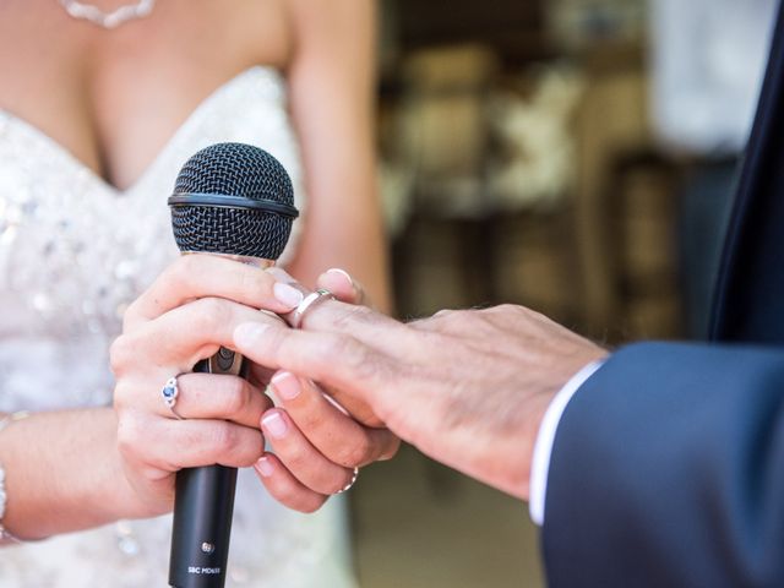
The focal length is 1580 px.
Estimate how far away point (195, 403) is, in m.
0.69
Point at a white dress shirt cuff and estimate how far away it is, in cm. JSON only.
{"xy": [549, 440], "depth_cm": 58.2}
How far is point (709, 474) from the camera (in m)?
0.53
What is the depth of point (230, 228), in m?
0.67
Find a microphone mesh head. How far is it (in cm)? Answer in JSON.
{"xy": [227, 218], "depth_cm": 66.1}
